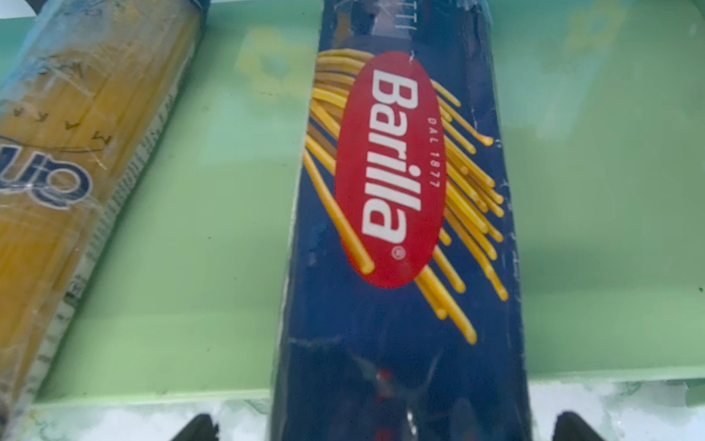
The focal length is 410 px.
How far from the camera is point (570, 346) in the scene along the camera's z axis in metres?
0.130

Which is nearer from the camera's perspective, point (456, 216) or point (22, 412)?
point (456, 216)

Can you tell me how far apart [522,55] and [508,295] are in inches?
5.40

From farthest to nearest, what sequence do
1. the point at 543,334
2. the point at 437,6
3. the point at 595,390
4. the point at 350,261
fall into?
1. the point at 595,390
2. the point at 437,6
3. the point at 543,334
4. the point at 350,261

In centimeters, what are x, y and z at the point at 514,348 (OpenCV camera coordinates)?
(3.9, 2.8, 9.4)

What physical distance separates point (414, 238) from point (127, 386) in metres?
0.108

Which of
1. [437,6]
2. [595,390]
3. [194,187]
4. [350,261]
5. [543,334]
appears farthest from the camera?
[595,390]

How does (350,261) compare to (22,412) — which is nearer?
(350,261)

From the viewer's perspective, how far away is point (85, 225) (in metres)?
0.153

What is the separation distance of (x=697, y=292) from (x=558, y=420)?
0.083 meters

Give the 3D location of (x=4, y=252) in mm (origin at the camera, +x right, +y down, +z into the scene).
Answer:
(-109, 9, 138)

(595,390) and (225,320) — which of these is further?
(595,390)

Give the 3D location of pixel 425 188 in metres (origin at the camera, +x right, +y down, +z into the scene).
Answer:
(0.022, -0.009, 0.115)

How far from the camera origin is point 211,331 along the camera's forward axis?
0.148m

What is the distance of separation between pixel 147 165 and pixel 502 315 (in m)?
0.160

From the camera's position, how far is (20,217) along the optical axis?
0.142m

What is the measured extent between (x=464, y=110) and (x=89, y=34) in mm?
158

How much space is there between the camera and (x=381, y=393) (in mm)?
92

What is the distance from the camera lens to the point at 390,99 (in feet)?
0.434

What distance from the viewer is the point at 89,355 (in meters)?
0.150

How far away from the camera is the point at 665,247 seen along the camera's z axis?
5.50 inches

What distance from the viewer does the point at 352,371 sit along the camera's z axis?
95 mm

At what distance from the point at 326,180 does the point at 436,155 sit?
0.034 metres
